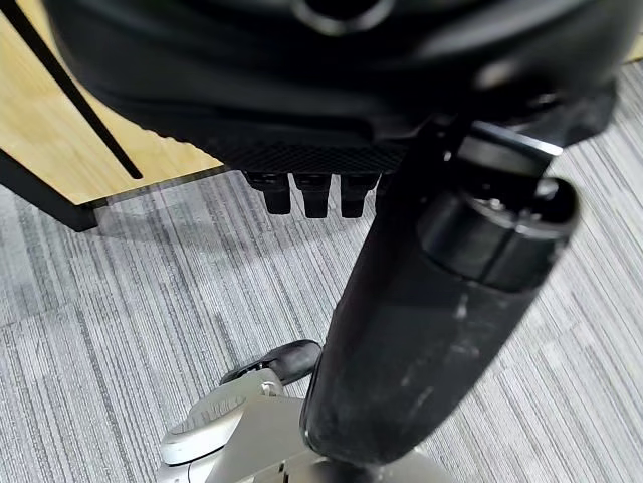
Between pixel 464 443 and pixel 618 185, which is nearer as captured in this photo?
pixel 464 443

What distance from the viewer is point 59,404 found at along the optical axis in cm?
51.9

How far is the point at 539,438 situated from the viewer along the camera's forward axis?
64.5 cm

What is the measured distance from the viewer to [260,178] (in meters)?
0.118

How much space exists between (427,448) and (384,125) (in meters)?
0.692

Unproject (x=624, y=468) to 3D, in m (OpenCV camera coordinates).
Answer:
(0.630, 0.468, 0.664)

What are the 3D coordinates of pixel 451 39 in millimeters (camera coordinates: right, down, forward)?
(16, -31, 45)

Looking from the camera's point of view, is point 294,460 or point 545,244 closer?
point 545,244

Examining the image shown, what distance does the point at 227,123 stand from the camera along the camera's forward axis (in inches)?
2.35

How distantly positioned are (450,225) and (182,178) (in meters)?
0.709

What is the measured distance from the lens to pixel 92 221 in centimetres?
59.2

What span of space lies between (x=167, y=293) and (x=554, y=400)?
84.3 cm

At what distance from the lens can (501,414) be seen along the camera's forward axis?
64.4 cm

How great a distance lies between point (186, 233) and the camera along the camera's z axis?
62.1 cm

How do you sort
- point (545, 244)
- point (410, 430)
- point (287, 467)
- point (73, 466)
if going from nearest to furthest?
point (545, 244) < point (410, 430) < point (287, 467) < point (73, 466)

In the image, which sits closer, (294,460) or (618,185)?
(294,460)

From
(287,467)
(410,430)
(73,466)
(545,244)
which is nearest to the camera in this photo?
(545,244)

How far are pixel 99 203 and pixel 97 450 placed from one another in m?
0.447

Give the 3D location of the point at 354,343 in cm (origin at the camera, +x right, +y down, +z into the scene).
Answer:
(0.3, 1.9, 6.5)

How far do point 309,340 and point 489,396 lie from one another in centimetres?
40.4

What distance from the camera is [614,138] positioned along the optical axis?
985mm

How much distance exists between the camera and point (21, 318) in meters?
0.537

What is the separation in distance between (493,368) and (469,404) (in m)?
0.094
